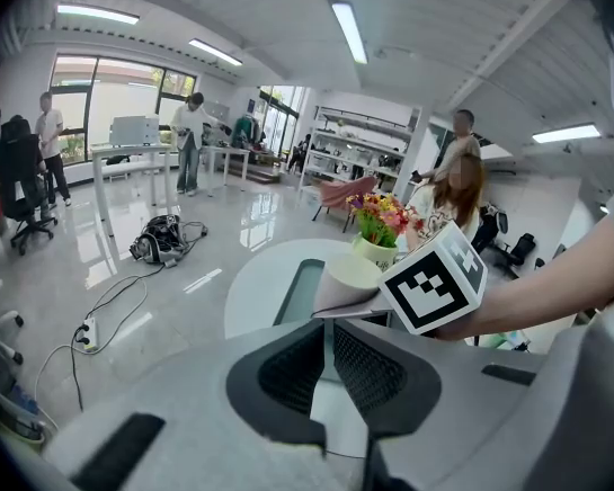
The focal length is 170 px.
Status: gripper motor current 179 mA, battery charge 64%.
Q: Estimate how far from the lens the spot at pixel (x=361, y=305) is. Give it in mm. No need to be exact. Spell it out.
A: One hundred eighty-five millimetres.
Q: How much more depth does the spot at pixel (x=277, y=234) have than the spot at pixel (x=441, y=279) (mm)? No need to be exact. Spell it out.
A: One thousand eight hundred twelve millimetres.
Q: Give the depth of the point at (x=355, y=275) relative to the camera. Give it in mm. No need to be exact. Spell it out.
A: Two hundred eight millimetres.
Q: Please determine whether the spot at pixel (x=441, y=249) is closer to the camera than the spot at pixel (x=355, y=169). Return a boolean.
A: True
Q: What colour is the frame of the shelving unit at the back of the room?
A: The frame of the shelving unit is white.
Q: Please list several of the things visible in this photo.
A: Tables, flowers, office chairs, shelves, people, windows, a marker cube and cables
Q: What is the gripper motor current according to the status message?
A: The gripper motor current is 179 mA.
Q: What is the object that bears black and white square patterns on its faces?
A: A cube with fiducial markers
